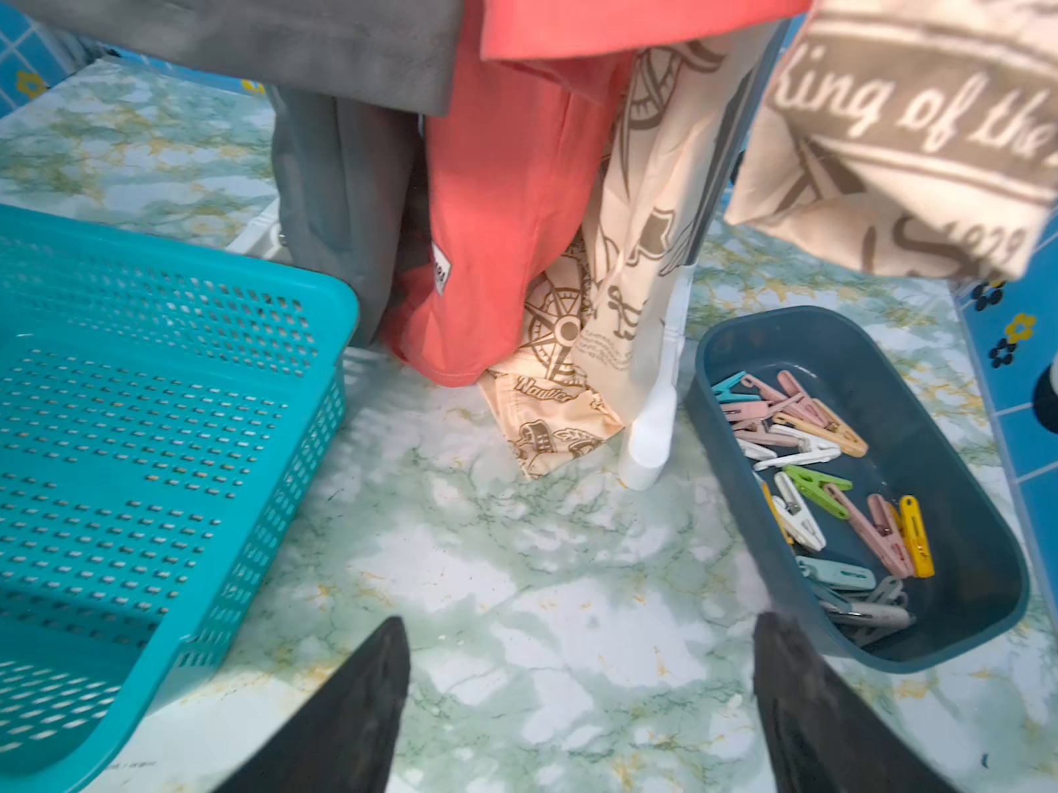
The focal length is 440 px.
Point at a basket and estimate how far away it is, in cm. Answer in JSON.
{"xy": [127, 408], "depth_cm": 34.5}
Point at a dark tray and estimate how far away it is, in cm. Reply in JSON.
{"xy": [964, 604], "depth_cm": 29.9}
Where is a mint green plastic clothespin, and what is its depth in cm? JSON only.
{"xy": [810, 480], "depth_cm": 36.8}
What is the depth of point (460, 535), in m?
0.326
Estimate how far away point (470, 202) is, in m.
0.242
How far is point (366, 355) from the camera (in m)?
0.398
